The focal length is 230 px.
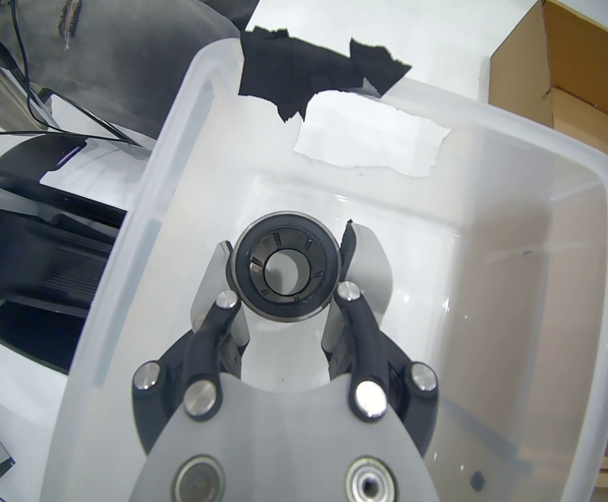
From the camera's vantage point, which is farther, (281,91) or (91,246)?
(91,246)

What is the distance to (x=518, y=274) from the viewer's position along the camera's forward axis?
0.121 m

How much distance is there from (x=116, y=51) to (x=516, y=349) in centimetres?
49.4

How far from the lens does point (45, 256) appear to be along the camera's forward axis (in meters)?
0.424

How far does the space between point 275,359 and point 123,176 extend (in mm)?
464

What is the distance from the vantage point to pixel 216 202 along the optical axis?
0.179 m

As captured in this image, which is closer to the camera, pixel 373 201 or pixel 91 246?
pixel 373 201

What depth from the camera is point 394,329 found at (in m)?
0.166

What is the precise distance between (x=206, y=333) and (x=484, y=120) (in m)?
0.135

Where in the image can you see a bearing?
(285, 272)

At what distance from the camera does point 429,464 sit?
0.136m

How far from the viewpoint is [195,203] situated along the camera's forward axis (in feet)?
0.579

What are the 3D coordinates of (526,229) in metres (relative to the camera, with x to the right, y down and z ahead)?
(0.135, -0.008, 0.123)

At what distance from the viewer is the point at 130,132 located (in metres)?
0.437

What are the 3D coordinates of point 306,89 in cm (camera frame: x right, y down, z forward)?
(0.5, -6.8, 9.9)

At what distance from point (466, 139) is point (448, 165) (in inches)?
0.81

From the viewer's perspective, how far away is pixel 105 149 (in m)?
0.441

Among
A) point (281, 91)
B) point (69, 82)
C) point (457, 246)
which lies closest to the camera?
point (281, 91)
